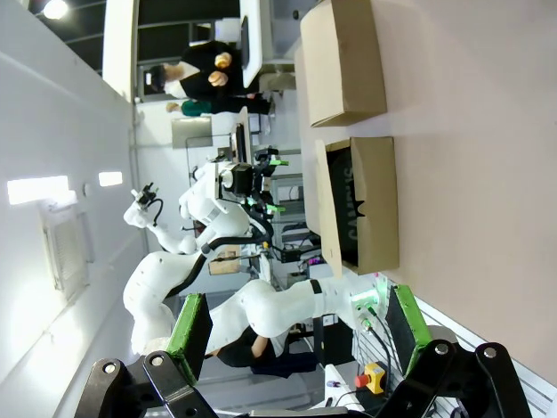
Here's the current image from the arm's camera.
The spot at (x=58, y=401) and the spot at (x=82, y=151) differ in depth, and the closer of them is the spot at (x=58, y=401).
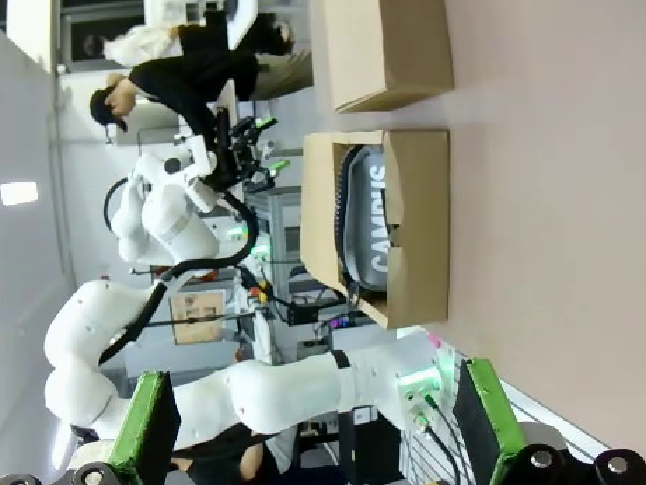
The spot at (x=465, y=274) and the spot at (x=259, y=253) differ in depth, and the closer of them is the spot at (x=465, y=274).
